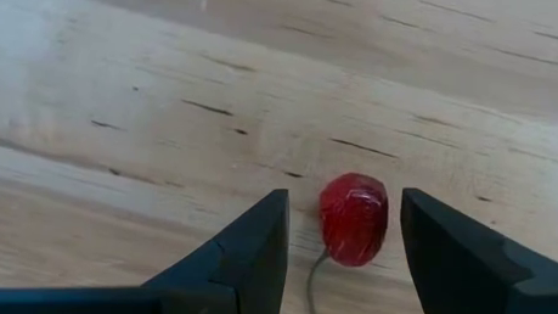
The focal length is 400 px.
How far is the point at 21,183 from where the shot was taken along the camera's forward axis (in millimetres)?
127

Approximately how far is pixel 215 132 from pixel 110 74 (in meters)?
0.034

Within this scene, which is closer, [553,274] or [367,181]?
[553,274]

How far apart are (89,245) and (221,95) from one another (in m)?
0.065

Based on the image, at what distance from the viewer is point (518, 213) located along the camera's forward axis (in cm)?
12.2

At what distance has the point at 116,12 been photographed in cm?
11.3

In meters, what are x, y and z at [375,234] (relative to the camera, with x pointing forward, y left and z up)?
(0.103, -0.026, -0.020)

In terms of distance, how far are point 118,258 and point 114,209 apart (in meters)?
0.017

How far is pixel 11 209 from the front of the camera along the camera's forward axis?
129 mm

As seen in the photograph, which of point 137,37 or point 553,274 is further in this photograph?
point 137,37

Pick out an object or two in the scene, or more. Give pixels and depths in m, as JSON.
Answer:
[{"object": "small red cherry", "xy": [355, 219], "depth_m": 0.102}]

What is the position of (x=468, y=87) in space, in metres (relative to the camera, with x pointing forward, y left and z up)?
(0.114, -0.057, 0.021)

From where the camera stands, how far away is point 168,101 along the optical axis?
0.119m

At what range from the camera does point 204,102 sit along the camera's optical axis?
0.119 m

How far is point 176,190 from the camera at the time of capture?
0.126 metres

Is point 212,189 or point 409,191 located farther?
point 212,189

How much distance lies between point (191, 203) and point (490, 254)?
0.088 meters

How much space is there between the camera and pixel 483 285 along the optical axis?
0.064 m
